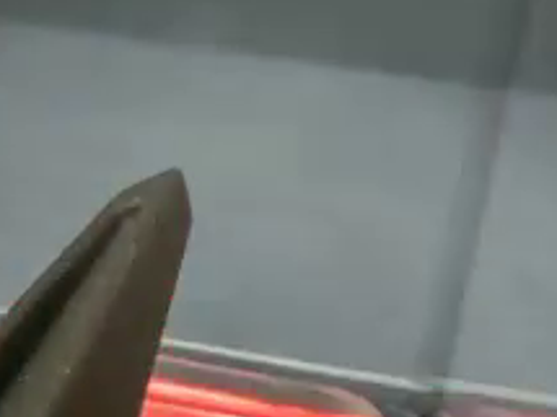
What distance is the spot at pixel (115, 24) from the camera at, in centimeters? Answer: Approx. 34.3cm.
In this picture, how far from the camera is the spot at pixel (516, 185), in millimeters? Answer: Approx. 258mm.
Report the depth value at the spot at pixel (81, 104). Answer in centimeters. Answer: Approx. 30.7cm.
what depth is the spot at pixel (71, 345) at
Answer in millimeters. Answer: Approx. 93mm.
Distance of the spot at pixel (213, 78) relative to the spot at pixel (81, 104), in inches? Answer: Approx. 1.8in.
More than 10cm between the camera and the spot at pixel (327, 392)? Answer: Yes.
